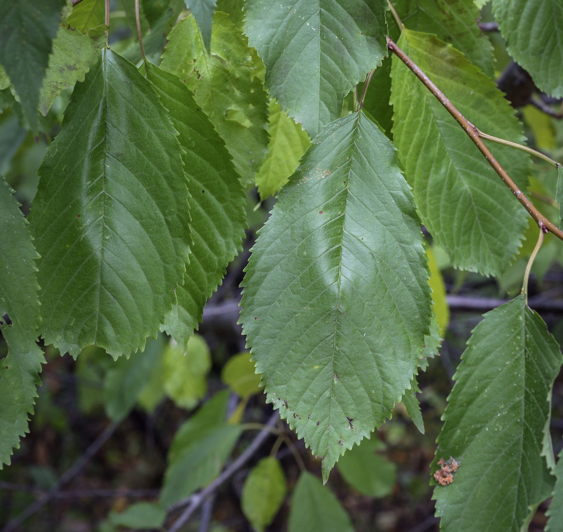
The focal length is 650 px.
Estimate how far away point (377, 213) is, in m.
0.188
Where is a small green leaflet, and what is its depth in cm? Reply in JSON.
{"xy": [339, 290], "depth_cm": 18.5}
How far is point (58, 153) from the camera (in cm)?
18.7
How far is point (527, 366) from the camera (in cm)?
20.8
